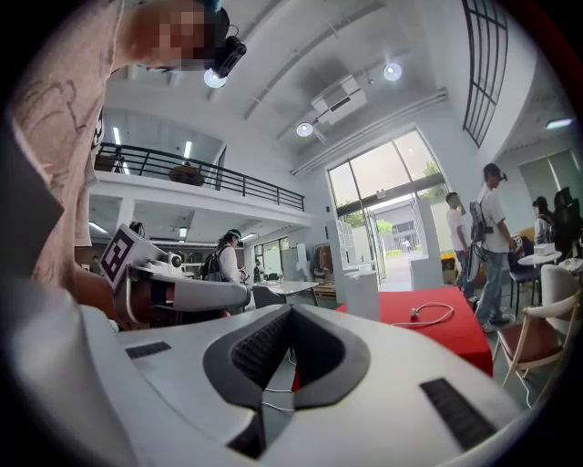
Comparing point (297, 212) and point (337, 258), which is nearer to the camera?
point (337, 258)

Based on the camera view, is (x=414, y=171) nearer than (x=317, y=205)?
Yes

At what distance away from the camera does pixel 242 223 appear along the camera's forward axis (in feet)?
12.889

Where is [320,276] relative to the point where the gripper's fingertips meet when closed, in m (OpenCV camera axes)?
(0.806, 1.204, 3.588)

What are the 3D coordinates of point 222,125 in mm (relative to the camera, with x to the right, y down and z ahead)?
(-2026, -3133, 3186)

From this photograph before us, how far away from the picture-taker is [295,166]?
16.188 ft

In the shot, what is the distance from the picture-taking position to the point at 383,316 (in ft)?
1.700

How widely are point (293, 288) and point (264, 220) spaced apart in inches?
96.66

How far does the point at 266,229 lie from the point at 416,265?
4.254m

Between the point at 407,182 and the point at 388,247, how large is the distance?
179.8cm

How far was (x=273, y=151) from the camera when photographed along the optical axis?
14.219 feet

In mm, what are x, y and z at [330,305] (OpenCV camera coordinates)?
(737, 1399, 2392)

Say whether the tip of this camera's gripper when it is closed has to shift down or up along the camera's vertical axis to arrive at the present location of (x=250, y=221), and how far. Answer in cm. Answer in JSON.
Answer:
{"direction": "up", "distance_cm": 37.3}

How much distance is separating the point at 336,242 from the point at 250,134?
13.655ft

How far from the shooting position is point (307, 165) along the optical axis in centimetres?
445.1

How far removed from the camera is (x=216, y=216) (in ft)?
10.075

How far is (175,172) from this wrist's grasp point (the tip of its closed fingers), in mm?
3617

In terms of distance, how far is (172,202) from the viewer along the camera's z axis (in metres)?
2.080

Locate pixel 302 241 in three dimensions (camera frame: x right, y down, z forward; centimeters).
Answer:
(38.7, 32.1, 469.7)

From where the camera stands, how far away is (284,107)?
325.3 centimetres

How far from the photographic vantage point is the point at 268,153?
4185 millimetres

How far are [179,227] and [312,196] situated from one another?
4162 mm

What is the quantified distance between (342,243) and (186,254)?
3.191 metres

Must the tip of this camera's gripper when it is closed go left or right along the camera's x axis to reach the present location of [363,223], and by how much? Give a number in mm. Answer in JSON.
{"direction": "right", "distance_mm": 2090}
